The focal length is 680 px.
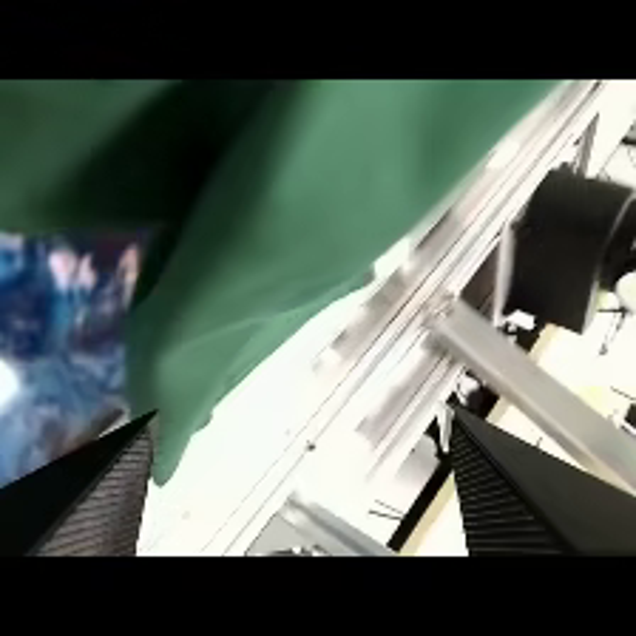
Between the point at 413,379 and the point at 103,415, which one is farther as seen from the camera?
the point at 413,379

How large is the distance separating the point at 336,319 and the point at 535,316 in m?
0.284

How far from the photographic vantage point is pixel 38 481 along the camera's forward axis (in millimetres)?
91

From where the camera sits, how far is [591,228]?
53.8cm

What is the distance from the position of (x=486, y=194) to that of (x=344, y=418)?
8.96 inches

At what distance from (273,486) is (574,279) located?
0.323 m

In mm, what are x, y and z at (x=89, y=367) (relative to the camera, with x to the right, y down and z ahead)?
(-77, 15, 254)

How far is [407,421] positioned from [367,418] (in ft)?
0.193

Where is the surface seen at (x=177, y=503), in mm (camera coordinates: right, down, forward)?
(-62, 91, 353)

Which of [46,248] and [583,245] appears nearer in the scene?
[46,248]

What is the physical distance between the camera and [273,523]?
0.391 metres

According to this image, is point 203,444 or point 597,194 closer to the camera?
point 203,444

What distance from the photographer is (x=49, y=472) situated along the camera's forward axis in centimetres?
9.3

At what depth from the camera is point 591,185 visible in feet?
1.825

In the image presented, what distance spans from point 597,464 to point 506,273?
0.226 m

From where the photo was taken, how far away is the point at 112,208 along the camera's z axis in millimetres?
229

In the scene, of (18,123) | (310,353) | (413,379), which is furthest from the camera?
(413,379)

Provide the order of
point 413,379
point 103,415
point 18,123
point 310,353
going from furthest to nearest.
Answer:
point 413,379 → point 310,353 → point 103,415 → point 18,123

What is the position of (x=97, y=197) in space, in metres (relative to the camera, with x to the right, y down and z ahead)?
(-0.065, -0.043, 0.222)

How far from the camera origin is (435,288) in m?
0.496

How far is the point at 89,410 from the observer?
0.865 feet

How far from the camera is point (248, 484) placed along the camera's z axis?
40.3cm

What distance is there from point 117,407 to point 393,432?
32.9cm
